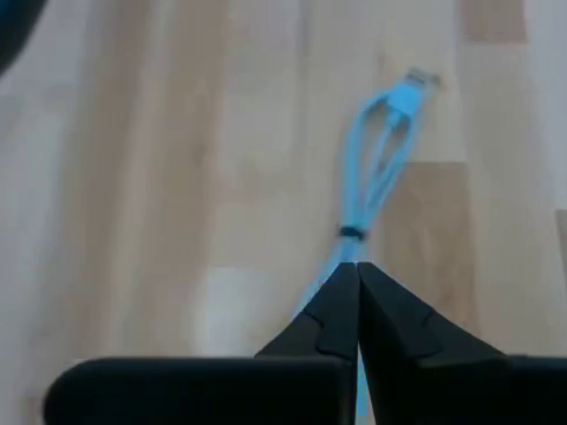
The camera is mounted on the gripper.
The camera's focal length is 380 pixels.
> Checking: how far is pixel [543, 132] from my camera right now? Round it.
approximately 20 centimetres
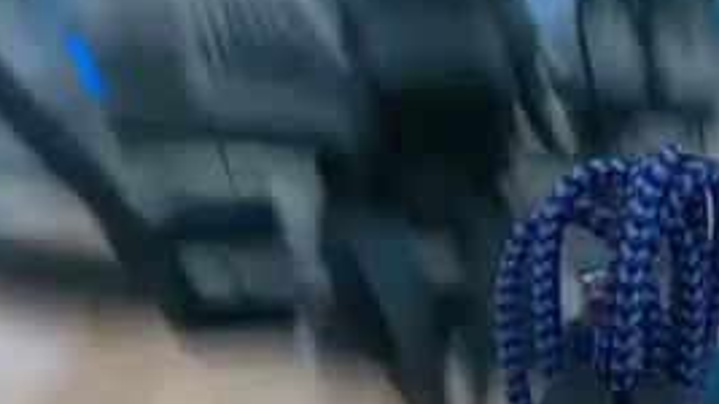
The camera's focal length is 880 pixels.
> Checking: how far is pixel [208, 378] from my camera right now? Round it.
approximately 59 centimetres
